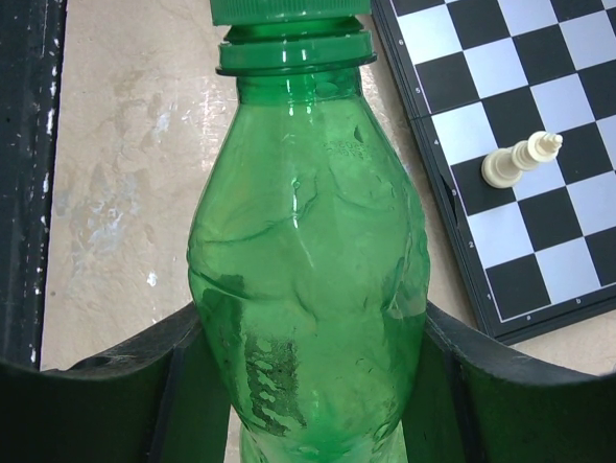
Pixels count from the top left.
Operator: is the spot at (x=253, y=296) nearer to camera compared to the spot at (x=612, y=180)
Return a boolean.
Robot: true
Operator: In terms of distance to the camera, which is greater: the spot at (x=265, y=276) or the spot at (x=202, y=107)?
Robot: The spot at (x=202, y=107) is the more distant one.
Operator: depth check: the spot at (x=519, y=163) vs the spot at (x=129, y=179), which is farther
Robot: The spot at (x=129, y=179), I'd say.
